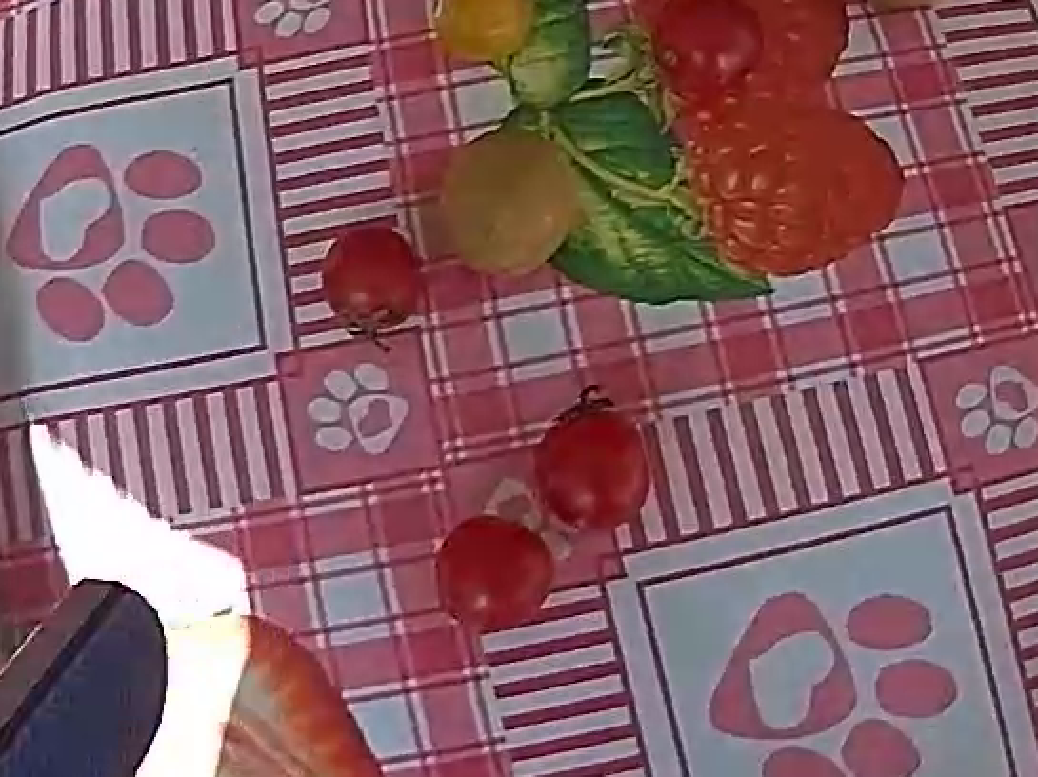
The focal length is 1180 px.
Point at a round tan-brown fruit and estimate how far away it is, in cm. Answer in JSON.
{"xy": [503, 202], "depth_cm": 21.8}
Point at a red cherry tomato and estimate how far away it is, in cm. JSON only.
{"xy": [494, 572], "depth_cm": 20.3}
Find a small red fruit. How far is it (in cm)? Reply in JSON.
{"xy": [366, 280], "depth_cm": 21.8}
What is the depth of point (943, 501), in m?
0.228
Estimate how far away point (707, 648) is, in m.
0.216
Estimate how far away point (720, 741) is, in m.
0.211
